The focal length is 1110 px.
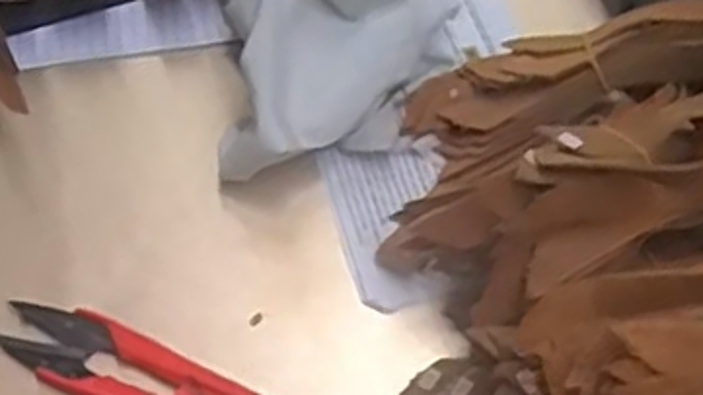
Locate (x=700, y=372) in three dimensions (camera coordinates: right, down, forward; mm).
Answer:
(95, 48, 305)

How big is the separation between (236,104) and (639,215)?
0.555 feet

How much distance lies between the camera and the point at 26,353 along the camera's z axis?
1.298 ft

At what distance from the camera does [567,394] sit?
0.320m

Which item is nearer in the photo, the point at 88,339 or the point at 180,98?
the point at 88,339

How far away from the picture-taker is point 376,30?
430 millimetres

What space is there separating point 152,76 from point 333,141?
8.7cm

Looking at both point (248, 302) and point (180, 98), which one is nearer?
point (248, 302)

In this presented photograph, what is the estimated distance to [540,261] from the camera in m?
0.370

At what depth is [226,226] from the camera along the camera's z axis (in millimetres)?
425

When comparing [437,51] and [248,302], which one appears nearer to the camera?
[248,302]

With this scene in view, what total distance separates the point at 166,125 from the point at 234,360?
0.103m

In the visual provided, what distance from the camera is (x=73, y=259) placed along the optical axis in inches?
16.17

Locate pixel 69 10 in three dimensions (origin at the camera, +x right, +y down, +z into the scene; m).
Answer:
(-0.118, -0.078, 0.460)

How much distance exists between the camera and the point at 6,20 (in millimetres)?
452

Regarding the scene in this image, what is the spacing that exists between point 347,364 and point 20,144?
0.156 m

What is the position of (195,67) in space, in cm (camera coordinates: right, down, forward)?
(-6.5, -5.4, 45.8)

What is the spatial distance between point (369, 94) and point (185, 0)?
9.8 centimetres

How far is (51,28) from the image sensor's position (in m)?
0.466

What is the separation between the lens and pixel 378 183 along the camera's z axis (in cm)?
43.6

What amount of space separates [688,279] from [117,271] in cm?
20.5
